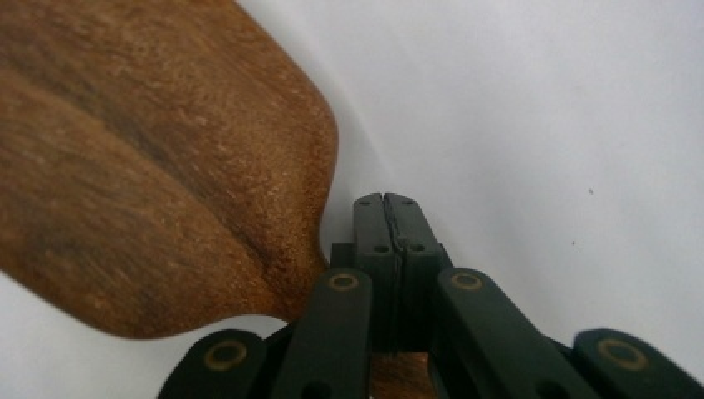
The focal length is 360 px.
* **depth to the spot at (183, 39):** 9.2 cm
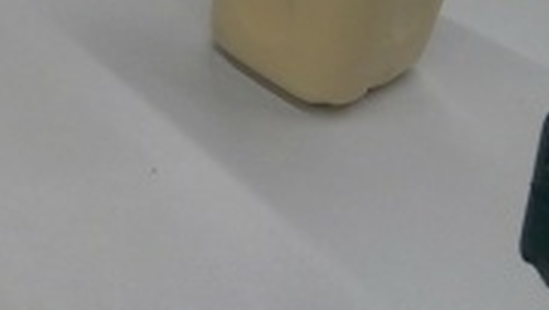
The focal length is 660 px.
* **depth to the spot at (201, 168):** 25.4 cm
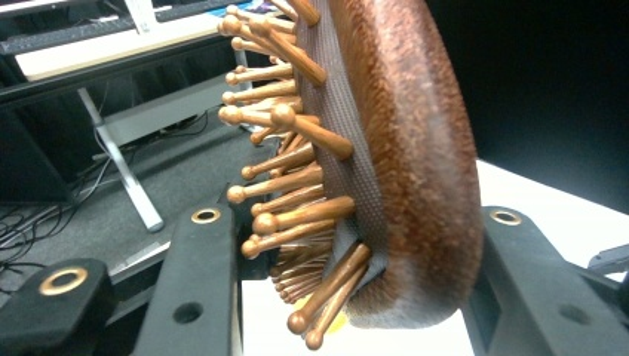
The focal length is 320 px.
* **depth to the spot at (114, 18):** 125.1 cm
